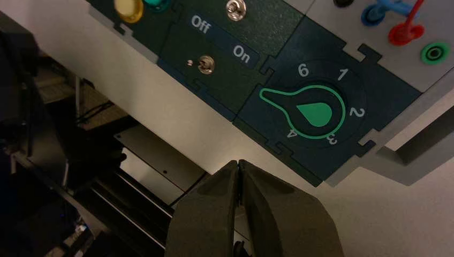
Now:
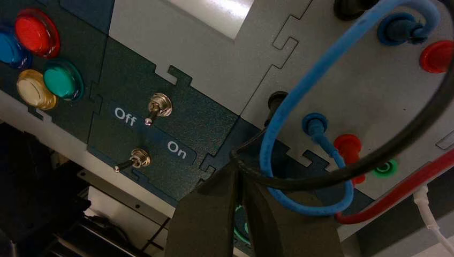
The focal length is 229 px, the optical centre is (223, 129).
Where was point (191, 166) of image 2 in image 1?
[252, 70]
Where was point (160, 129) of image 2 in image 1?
[230, 34]
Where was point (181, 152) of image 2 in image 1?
[245, 56]
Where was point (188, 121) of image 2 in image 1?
[257, 24]
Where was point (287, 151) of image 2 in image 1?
[344, 47]
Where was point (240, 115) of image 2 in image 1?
[305, 14]
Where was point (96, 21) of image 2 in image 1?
out of view
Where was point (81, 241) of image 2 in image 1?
[116, 186]
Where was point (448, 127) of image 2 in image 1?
out of view
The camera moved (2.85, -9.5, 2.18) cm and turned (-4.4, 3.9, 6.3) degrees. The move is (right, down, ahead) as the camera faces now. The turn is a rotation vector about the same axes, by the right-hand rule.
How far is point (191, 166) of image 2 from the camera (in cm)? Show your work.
Same point in image 1: (252, 70)
Lens distortion: small
Corrected for the turn = (252, 70) rotated by (4.4, -3.9, -6.3) degrees = (229, 49)
Parallax in y = 49 − 166 = -117 px
Pixels from centre = 49 − 129 = -80 px
Depth = (focal length × move down − pixels from centre × move ahead) ÷ parallax = (229 × (-9.5) − (-80) × 2.18) ÷ (-117) = (-2175.5 − (-174.4)) ÷ (-117) = -2001.1 ÷ (-117) = 17.1 cm
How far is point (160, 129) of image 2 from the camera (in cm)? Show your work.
Same point in image 1: (230, 34)
Lens distortion: small
Corrected for the turn = (230, 34) rotated by (4.4, -3.9, -6.3) degrees = (203, 13)
Parallax in y = 13 − 129 = -116 px
Pixels from centre = 13 − 129 = -116 px
Depth = (focal length × move down − pixels from centre × move ahead) ÷ parallax = (229 × (-9.5) − (-116) × 2.18) ÷ (-116) = (-2175.5 − (-252.88)) ÷ (-116) = -1922.62 ÷ (-116) = 16.6 cm
